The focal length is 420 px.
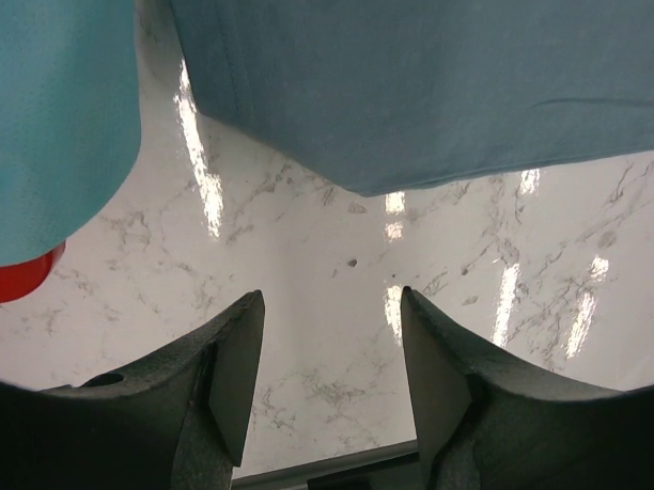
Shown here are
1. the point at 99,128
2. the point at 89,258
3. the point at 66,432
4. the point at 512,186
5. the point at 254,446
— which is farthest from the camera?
the point at 254,446

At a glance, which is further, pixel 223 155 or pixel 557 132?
pixel 557 132

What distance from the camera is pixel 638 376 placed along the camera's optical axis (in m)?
0.344

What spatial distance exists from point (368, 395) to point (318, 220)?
0.483 ft

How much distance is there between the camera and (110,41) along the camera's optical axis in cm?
10.4

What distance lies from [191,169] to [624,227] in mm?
255

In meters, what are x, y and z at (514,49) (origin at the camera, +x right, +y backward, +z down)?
(0.084, -0.185, -0.088)

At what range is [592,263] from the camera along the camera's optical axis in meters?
0.265

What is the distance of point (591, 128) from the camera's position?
0.697 feet

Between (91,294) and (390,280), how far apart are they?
160 mm

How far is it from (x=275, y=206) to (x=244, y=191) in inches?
0.66

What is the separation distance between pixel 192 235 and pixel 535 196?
185 millimetres

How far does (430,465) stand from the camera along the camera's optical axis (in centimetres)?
10.3

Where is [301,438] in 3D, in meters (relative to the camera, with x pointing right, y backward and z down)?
(-0.019, -0.308, 0.143)

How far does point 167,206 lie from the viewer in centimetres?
19.8

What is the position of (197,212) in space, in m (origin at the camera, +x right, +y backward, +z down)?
(-0.062, -0.202, -0.015)

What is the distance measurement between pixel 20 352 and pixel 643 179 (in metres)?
0.362

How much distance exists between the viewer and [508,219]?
0.235 meters

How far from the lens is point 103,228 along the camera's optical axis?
0.198 meters

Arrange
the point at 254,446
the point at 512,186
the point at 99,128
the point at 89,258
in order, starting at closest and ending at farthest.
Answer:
the point at 99,128
the point at 89,258
the point at 512,186
the point at 254,446

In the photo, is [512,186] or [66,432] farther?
[512,186]

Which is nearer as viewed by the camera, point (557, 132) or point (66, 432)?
point (66, 432)

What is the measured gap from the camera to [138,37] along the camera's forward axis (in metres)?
0.161
